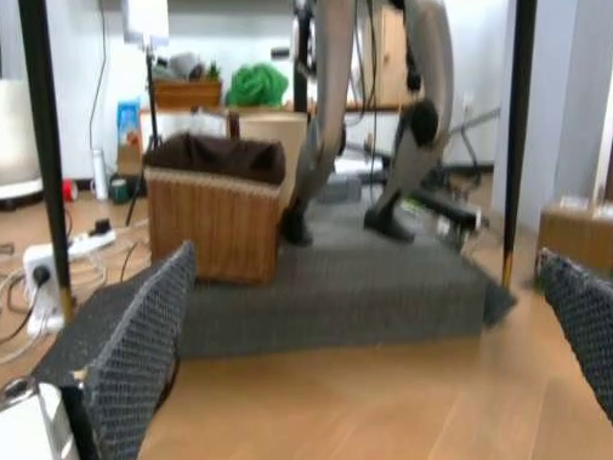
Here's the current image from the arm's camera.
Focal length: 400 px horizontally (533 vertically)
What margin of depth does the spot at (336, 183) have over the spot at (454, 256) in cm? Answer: 56.0
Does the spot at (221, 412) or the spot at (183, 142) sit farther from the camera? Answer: spot at (183, 142)
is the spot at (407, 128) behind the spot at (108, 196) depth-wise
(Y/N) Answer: N
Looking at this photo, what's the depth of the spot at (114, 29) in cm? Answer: 239.7
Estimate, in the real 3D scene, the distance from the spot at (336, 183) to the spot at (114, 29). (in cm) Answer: 163.8
